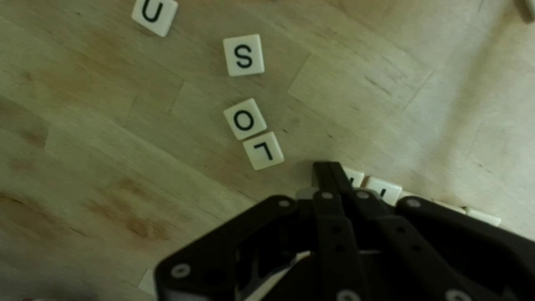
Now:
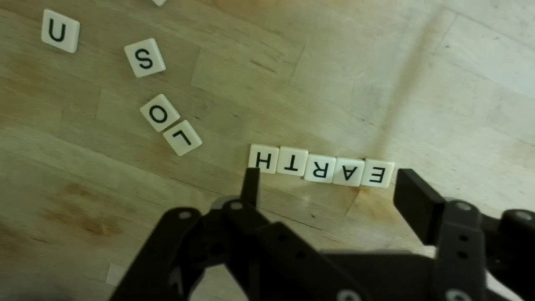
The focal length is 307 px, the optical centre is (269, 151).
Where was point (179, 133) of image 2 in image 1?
[262, 145]
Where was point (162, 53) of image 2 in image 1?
[264, 53]
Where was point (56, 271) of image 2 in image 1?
[88, 266]
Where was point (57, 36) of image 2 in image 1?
[151, 15]
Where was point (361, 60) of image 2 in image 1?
[499, 97]
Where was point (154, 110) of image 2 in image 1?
[240, 115]
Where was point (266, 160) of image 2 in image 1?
hidden
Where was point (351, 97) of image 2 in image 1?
[474, 138]
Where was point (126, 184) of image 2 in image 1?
[185, 189]
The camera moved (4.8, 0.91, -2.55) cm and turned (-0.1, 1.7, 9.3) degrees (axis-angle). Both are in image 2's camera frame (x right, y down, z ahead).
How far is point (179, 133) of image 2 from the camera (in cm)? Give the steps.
In image 1: (262, 145)
Lens distortion: small
With the camera's turn undone = (262, 145) rotated by (0.1, -1.7, -9.3) degrees = (252, 146)
Parallax in x = 252 - 179 = 73 px
Pixels from centre = 252 - 269 = -17 px
Depth = (focal length × move right - pixels from centre × move ahead) / parallax = (307 × 4.8 - (-17) × (-2.55)) / 73 = (1473.6 - 43.35) / 73 = 1430.25 / 73 = 19.6 cm
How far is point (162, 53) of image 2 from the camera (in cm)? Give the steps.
In image 1: (264, 53)
Lens distortion: small
With the camera's turn undone = (264, 53) rotated by (0.1, -1.7, -9.3) degrees = (239, 55)
Parallax in x = 239 - 162 = 77 px
Pixels from centre = 239 - 269 = -30 px
Depth = (focal length × move right - pixels from centre × move ahead) / parallax = (307 × 4.8 - (-30) × (-2.55)) / 77 = (1473.6 - 76.5) / 77 = 1397.1 / 77 = 18.1 cm
